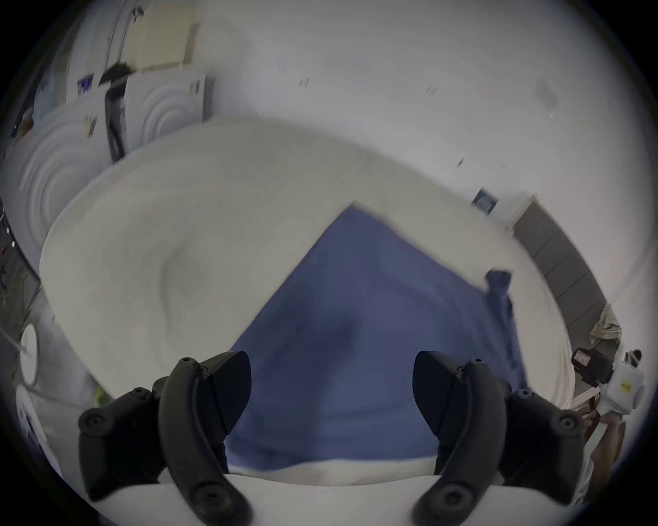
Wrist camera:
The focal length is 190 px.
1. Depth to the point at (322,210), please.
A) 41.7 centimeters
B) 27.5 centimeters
A
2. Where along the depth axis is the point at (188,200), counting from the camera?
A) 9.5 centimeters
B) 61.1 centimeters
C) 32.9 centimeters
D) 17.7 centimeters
C
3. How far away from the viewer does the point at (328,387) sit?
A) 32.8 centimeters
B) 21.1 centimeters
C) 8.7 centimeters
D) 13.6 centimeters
B
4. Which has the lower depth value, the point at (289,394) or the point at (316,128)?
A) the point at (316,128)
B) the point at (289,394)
B
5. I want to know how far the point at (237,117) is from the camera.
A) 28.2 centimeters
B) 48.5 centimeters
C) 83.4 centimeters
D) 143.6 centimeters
C
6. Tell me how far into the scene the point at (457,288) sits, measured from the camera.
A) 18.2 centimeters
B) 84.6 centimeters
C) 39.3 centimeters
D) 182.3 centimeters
C
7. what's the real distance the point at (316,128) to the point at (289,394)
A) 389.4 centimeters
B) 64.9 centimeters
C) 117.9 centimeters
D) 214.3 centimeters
C
